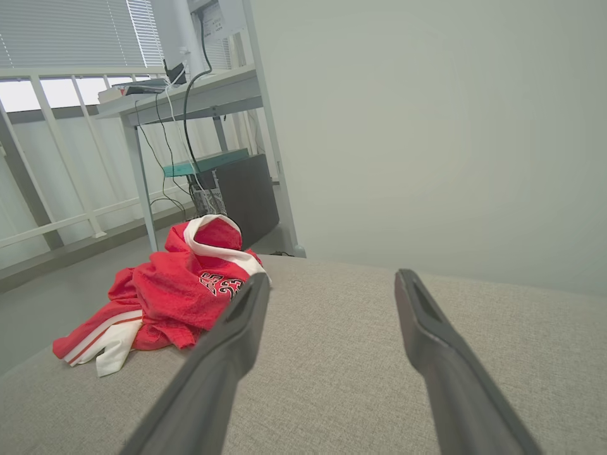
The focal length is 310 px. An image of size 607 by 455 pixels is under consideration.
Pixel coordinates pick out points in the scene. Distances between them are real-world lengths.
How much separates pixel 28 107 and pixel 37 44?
0.35 m

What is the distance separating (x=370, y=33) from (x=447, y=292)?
0.55 metres

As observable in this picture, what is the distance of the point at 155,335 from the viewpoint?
36.3 centimetres

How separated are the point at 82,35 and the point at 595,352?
2.69m

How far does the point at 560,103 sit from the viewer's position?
49.3 cm

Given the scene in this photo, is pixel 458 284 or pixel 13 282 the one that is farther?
pixel 13 282

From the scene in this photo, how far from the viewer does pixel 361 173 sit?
756mm

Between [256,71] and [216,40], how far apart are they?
0.35 metres

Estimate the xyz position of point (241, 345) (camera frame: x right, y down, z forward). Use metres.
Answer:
(-0.016, 0.030, 0.078)

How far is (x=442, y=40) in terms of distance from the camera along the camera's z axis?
1.873ft

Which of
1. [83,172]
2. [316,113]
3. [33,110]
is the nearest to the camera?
[316,113]

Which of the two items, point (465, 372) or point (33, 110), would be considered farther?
point (33, 110)

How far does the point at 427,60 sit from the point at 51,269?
2.29 m

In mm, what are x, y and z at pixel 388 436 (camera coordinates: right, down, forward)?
(60, 149, 205)

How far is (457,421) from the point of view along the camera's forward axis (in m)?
0.06

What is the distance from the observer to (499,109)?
549 mm

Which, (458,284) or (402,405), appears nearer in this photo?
(402,405)

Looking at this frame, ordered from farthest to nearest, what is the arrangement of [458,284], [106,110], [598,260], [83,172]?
[83,172]
[106,110]
[598,260]
[458,284]

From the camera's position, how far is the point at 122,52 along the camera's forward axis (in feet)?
7.21

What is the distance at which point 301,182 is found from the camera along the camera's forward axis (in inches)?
34.46

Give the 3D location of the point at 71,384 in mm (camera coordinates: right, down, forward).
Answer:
(-258, 175, 345)

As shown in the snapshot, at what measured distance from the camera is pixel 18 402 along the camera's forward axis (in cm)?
34.2

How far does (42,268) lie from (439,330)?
244.5cm
